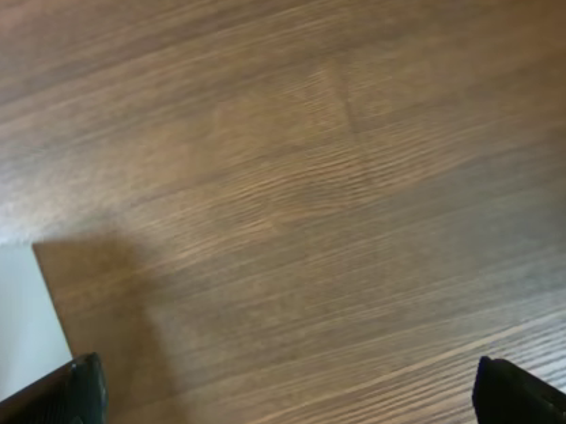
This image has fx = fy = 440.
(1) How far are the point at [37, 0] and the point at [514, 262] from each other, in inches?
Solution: roughly 15.4 in
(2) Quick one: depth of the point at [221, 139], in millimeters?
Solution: roughly 315 mm
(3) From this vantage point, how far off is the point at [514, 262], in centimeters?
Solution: roughly 30.4 cm
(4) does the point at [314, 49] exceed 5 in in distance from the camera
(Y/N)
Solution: Y
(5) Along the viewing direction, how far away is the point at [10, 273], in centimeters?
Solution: roughly 28.1 cm
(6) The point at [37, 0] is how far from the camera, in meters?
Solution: roughly 0.324 m
